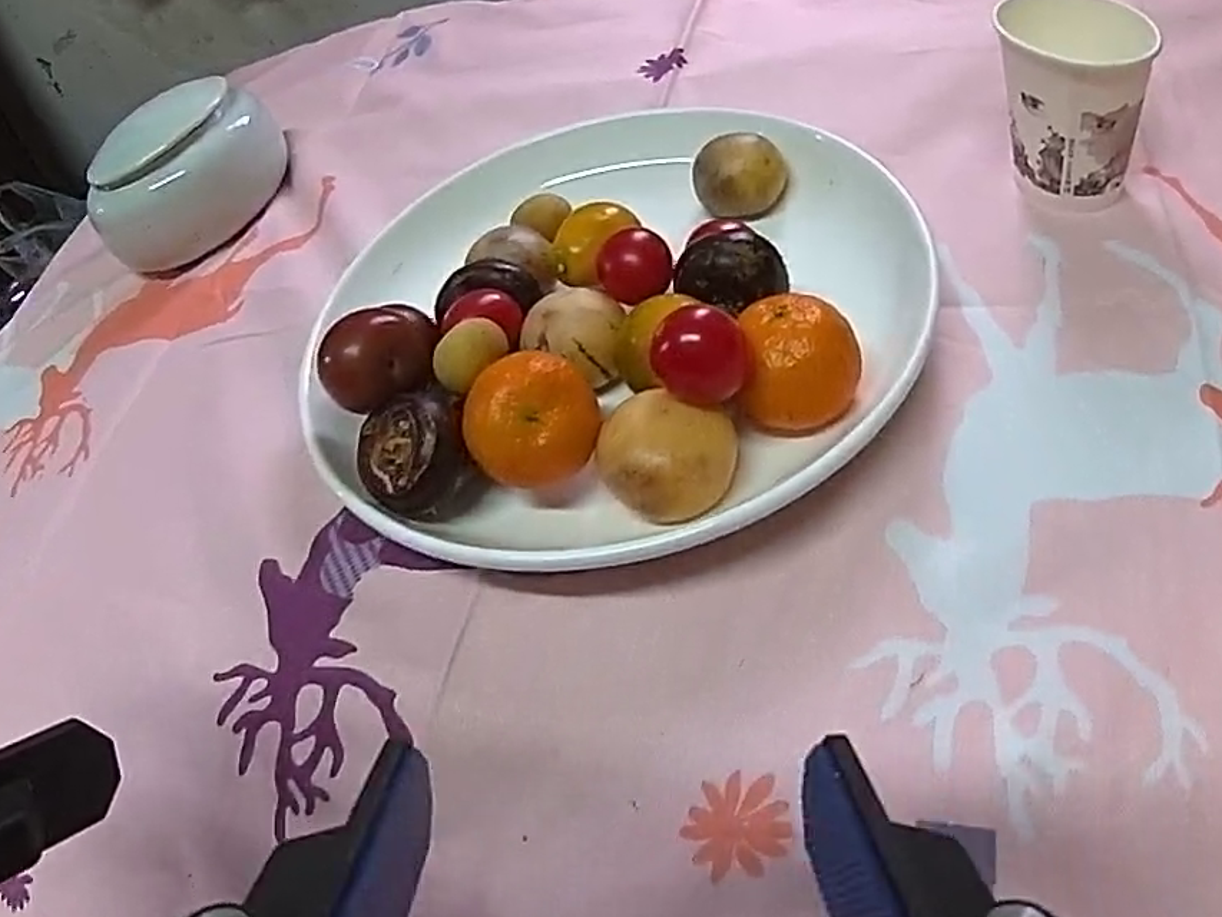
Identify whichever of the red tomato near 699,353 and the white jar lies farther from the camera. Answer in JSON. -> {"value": "white jar"}
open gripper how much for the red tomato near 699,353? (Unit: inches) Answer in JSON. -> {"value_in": 1.3}
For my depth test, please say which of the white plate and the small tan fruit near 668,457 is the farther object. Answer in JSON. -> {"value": "white plate"}
